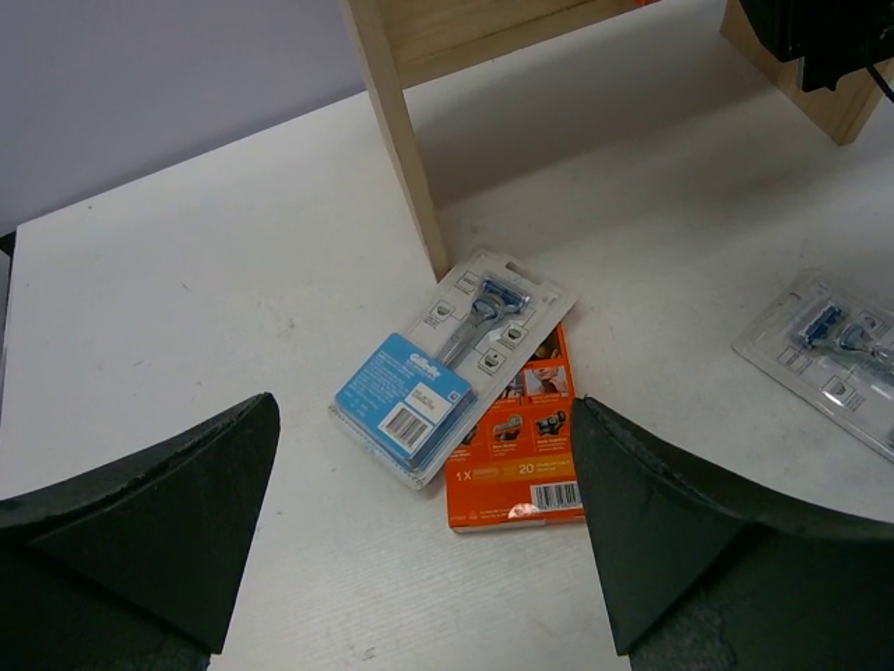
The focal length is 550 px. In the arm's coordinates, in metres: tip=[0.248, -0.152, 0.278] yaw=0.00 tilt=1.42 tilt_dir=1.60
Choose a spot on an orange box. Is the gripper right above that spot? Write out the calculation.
Orange box: pixel (510, 471)
Where the gripper would land: (500, 561)
Gap right in the image ≈ 0.011 m
Gap up in the image ≈ 0.054 m
Image right, in the arm's axes = (cos(yaw), sin(yaw)) = (cos(0.00), sin(0.00)) = (1.000, 0.000)
Image up, in the arm's axes = (-sin(yaw), cos(yaw)) = (0.000, 1.000)
Move = gap right * image right + gap up * image up = 0.011 * (1.000, 0.000) + 0.054 * (0.000, 1.000) = (0.011, 0.054) m
Target = tip + move = (0.248, -0.152) + (0.011, 0.054) = (0.259, -0.098) m
Length of the move = sqrt(0.011^2 + 0.054^2) = 0.055 m
Lined up (within 0.02 m)? 0.055 >= 0.02, so no
